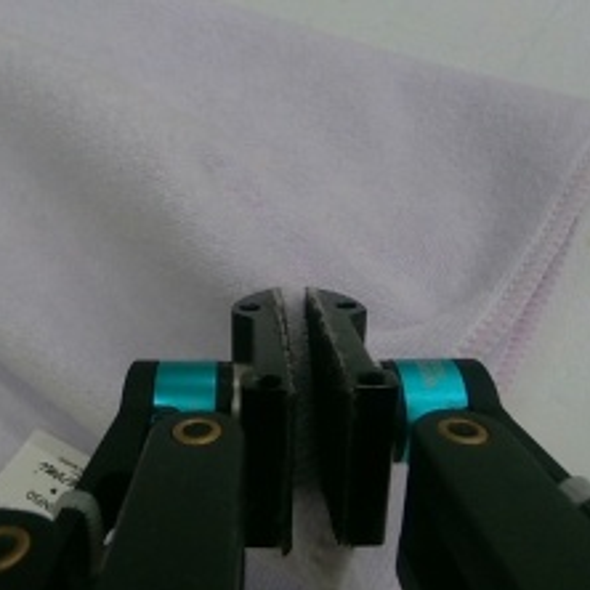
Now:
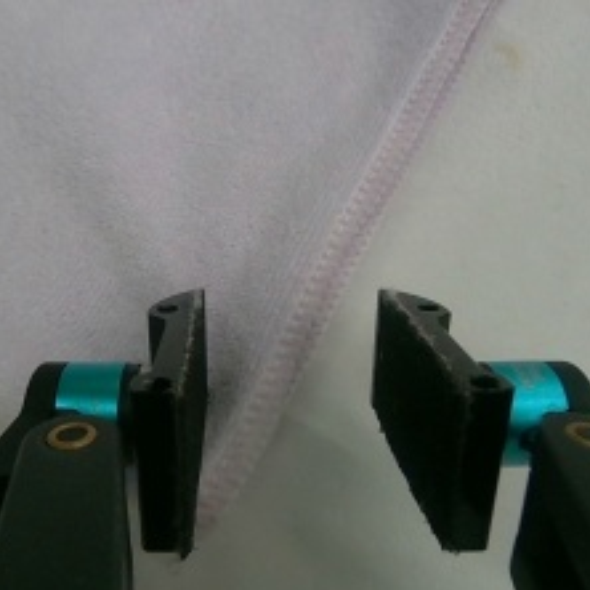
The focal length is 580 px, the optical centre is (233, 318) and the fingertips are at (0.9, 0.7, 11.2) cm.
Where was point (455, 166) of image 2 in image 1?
[556, 372]
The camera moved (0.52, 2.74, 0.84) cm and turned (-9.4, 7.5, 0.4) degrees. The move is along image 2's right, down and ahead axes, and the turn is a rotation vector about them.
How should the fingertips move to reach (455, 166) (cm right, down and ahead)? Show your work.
In image 1: (556, 372)
Lens distortion: small
Corrected for the turn = (556, 372) rotated by (9.4, -7.5, -0.4) degrees = (462, 274)
Shift in y = 274 - 166 = 108 px
Pixels from centre = 274 - 318 = -44 px
Depth = (focal length * move down - pixels from centre * move ahead) / shift = (580 * 2.74 - (-44) * 0.84) / 108 = (1589.2 - (-36.96)) / 108 = 1626.16 / 108 = 15.1 cm
Right of the camera = (x - centre x) * depth / focal length = (455 - 233) * 15.1 / 580 = 5.8 cm
Down from the camera = (y - centre y) * depth / focal length = (166 - 318) * 15.1 / 580 = -4.0 cm
From the fingertips = (right, down, depth) - fingertips = (5.8, -4.0, 15.1) - (0.9, 0.7, 11.2) = (4.9, -4.7, 3.9) cm
Between the fingers? no
